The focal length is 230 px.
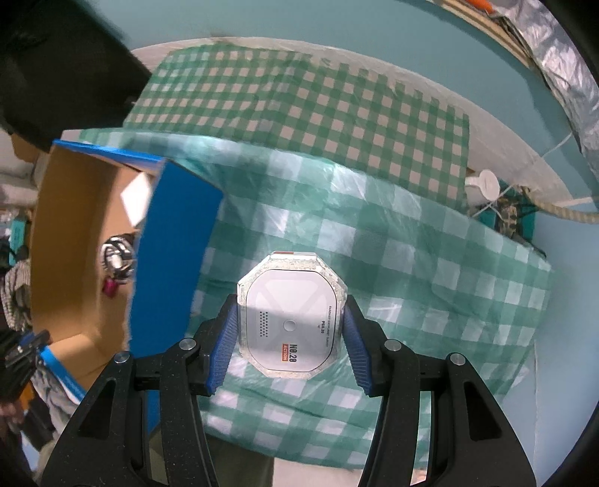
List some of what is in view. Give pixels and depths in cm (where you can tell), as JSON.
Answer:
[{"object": "white plug", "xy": [487, 184]}, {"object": "box", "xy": [172, 240], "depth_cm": 16.4}]

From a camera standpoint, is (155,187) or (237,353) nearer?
(155,187)

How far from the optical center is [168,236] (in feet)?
0.514

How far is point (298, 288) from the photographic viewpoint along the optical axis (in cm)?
10.3

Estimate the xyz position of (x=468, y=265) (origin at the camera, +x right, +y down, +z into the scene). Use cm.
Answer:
(20.4, 2.7, 20.7)

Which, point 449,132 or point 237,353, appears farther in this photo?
point 449,132

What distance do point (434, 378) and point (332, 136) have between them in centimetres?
60.1

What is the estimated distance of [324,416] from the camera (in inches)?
8.69

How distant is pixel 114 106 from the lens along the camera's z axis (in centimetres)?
70.5

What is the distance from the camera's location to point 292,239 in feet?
0.748

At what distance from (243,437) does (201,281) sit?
22.9 cm

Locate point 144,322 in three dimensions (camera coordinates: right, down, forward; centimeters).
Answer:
(-11.4, 6.3, 14.7)

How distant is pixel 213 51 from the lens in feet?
1.904

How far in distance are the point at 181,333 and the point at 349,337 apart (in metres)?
0.206

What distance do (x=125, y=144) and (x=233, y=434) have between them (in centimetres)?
43.8

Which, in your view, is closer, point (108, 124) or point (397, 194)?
point (397, 194)

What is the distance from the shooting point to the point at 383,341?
0.249ft

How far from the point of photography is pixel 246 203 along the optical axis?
232mm
